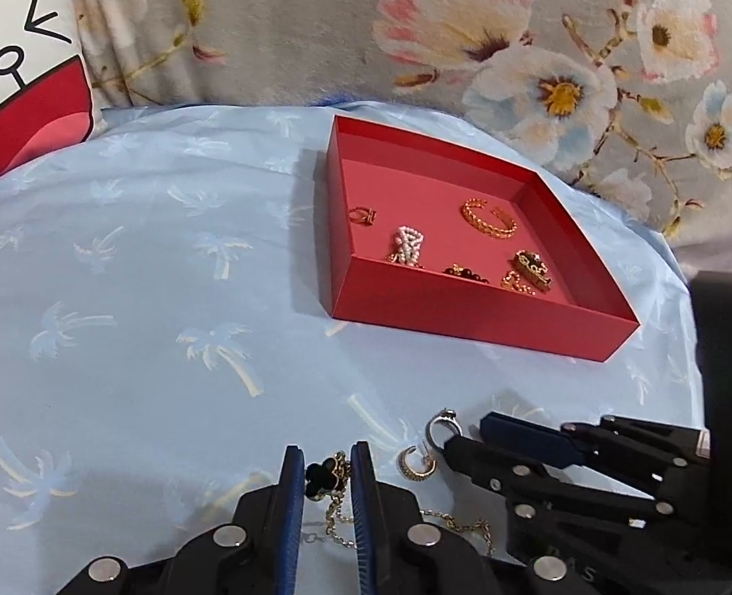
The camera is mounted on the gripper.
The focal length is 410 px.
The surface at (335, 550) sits 14 centimeters from the camera.
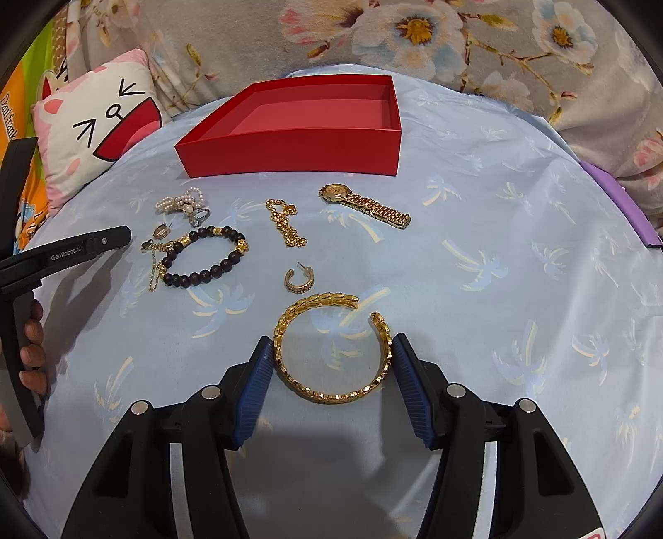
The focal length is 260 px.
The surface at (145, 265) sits 17 centimeters from the camera.
